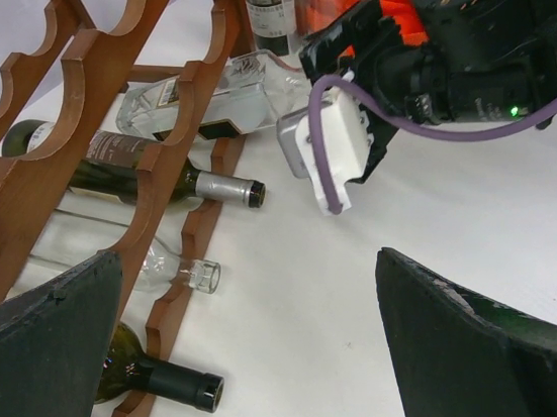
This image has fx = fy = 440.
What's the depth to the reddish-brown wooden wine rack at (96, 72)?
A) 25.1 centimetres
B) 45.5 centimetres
A
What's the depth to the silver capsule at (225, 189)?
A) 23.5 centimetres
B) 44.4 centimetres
B
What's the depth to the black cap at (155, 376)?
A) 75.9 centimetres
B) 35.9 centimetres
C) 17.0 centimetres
B
